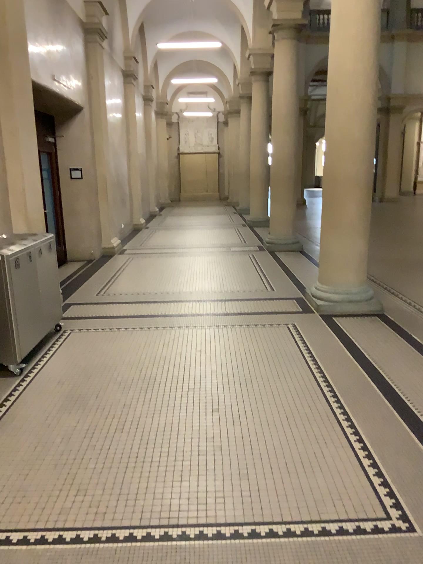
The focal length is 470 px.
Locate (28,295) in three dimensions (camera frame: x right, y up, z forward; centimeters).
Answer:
(-153, -16, 394)

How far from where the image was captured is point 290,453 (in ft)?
8.67

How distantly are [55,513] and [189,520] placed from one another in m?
0.65

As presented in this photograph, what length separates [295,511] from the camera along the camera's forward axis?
221 cm

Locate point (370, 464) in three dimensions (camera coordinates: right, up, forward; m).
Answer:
(0.86, -1.02, 2.52)

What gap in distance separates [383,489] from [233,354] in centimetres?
191

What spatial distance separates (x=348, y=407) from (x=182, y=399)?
1.13m

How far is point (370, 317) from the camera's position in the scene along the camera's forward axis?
16.2ft

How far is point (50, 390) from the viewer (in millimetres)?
3469

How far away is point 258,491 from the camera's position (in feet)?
7.72

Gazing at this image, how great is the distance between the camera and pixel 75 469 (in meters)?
2.55

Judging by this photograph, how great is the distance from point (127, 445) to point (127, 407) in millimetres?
453

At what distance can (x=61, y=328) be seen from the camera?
15.7 feet

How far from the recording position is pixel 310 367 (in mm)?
3746

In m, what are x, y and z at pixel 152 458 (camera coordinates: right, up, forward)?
(-0.33, -1.03, 2.64)

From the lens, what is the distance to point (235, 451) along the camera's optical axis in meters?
2.68

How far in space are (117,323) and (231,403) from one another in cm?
206
